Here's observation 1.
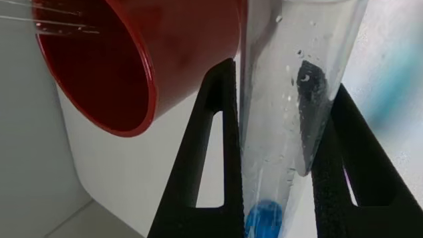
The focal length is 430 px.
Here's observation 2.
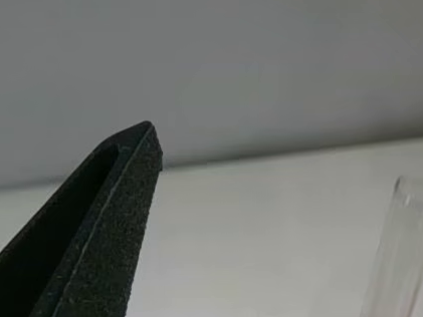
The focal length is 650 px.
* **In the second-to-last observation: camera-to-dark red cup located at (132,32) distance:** 6.6 inches
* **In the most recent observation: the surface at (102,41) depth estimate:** 14.5 inches
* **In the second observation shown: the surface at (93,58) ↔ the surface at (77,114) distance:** 2.0 inches
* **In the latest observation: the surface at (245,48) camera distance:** 14.2 inches
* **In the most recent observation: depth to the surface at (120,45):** 14.5 inches
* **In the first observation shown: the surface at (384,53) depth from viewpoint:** 7.9 inches
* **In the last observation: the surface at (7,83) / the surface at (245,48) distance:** 5.4 inches
